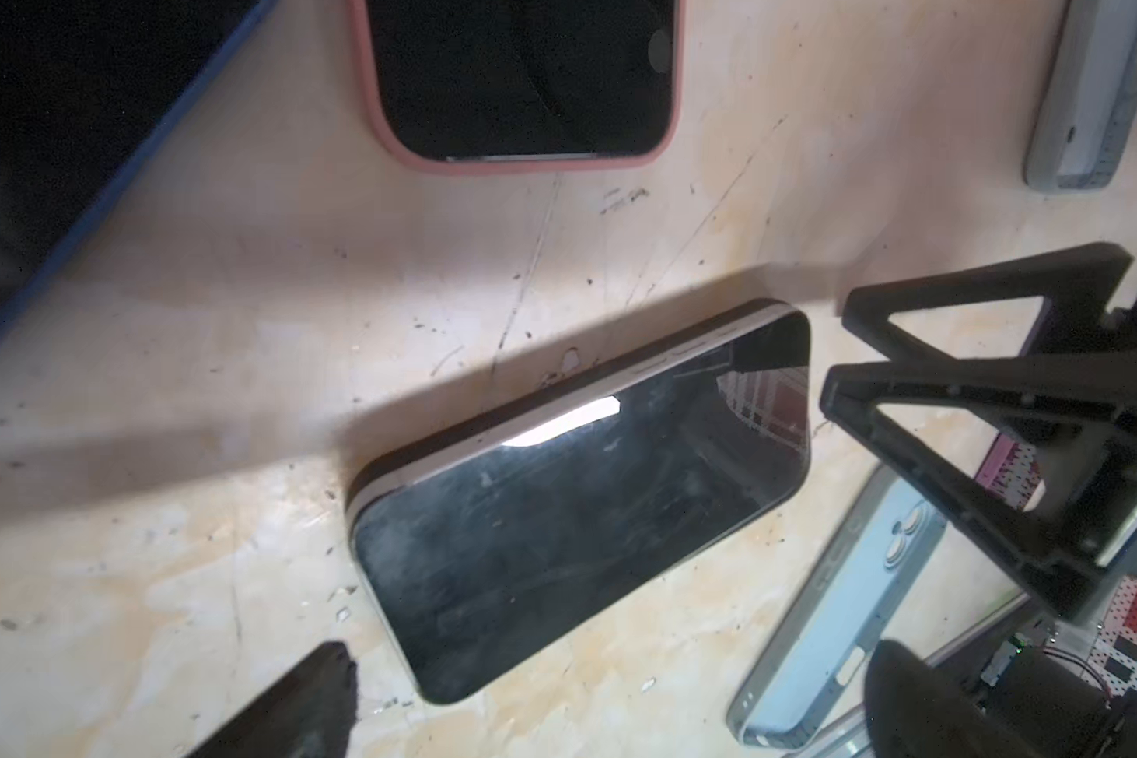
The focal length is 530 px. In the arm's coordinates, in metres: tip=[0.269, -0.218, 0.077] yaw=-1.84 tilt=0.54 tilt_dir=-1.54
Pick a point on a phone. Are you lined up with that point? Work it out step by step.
Phone: at (533, 511)
Where the gripper would land: (496, 515)
Error right in the picture ≈ 0.011 m
Error up in the picture ≈ -0.002 m
Picture right, in the arm's axes = (cos(yaw), sin(yaw)) = (cos(-1.84), sin(-1.84)) = (-0.266, -0.964)
Picture up, in the arm's axes = (-sin(yaw), cos(yaw)) = (0.964, -0.266)
Move = error right * picture right + error up * picture up = 0.011 * (-0.266, -0.964) + (-0.002) * (0.964, -0.266) = (-0.005, -0.010) m
Goal = tip + move = (0.269, -0.218) + (-0.005, -0.010) = (0.264, -0.228) m
Length of the move = sqrt((-0.005)^2 + (-0.010)^2) = 0.011 m
Lined up (within 0.02 m)? 0.011 < 0.02, so yes
